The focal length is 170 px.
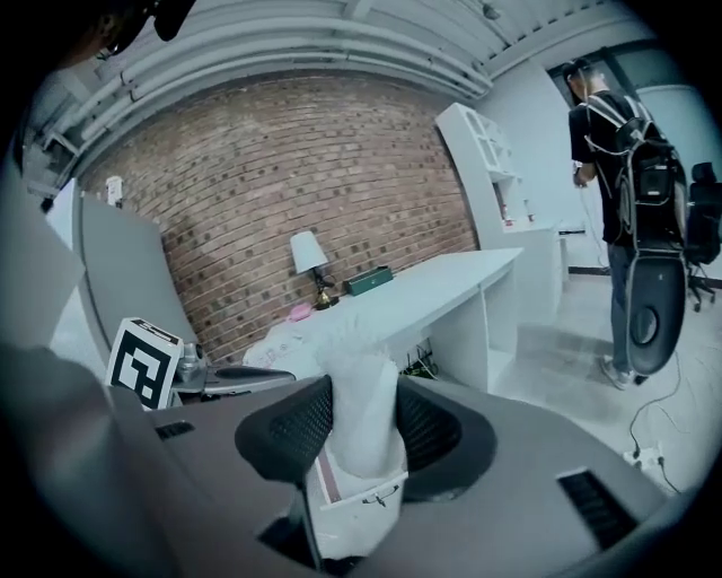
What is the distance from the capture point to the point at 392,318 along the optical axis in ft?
1.69

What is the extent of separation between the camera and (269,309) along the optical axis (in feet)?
2.89

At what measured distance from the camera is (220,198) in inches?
28.13

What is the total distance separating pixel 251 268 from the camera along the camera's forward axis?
827 millimetres

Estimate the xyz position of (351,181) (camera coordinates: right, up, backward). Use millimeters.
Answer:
(-77, 713, -986)

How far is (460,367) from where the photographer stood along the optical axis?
0.94 metres

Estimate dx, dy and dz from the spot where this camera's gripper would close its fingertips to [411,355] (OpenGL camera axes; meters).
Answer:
(0.350, -0.401, -1.054)

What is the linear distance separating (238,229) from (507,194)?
240.3 cm

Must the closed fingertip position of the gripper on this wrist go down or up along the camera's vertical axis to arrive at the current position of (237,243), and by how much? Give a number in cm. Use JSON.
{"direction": "up", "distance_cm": 31.6}

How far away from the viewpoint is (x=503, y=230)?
1181mm

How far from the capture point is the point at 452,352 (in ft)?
3.16

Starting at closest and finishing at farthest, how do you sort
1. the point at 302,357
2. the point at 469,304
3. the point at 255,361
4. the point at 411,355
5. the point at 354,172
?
1. the point at 255,361
2. the point at 302,357
3. the point at 469,304
4. the point at 354,172
5. the point at 411,355

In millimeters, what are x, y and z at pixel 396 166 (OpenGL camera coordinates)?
(248, 939, -1098)

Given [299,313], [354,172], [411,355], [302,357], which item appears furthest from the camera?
[411,355]

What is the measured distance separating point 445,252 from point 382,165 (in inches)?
32.93

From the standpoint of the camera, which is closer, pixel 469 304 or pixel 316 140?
pixel 469 304

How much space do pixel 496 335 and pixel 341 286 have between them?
106.9 centimetres

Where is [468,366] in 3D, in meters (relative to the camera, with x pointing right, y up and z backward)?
(0.620, -0.438, -0.866)

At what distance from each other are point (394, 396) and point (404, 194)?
133.4cm

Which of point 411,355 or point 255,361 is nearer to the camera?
point 255,361

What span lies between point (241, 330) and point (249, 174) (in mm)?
894

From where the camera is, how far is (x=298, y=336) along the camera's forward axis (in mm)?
509

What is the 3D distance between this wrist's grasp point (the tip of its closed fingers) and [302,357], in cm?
39.3

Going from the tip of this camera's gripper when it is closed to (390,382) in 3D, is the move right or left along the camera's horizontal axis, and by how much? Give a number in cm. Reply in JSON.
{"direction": "right", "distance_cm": 2.4}

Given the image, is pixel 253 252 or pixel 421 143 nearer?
pixel 253 252

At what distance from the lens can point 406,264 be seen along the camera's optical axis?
119.0cm

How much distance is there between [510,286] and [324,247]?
1066mm
